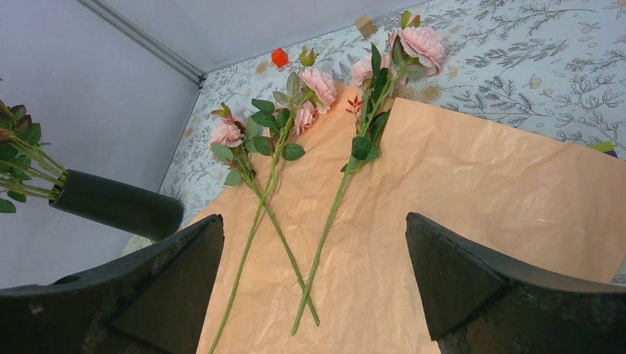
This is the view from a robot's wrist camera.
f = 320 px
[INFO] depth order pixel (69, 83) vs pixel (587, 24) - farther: Pixel (69, 83)
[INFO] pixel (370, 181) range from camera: 42.7 cm
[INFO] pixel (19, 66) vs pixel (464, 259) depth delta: 55.8 cm
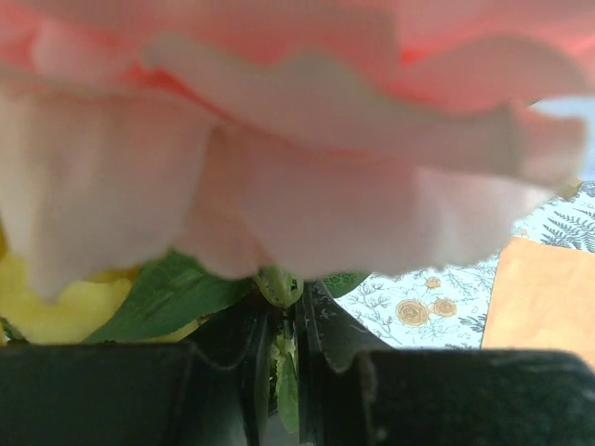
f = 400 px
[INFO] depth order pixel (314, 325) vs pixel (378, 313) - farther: Pixel (378, 313)
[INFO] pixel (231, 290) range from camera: 10.7 cm
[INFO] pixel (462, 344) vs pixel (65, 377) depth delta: 41.7 cm
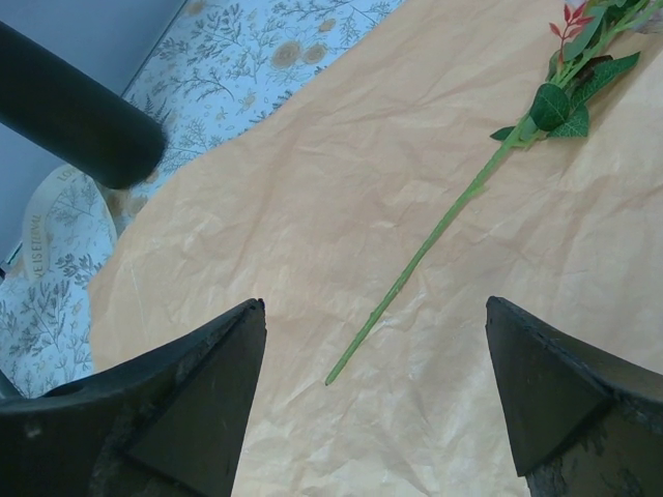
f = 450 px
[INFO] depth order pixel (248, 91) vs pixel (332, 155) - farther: Pixel (248, 91)
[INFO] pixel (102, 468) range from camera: 6.6 cm
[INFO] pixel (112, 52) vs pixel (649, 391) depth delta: 61.5 cm
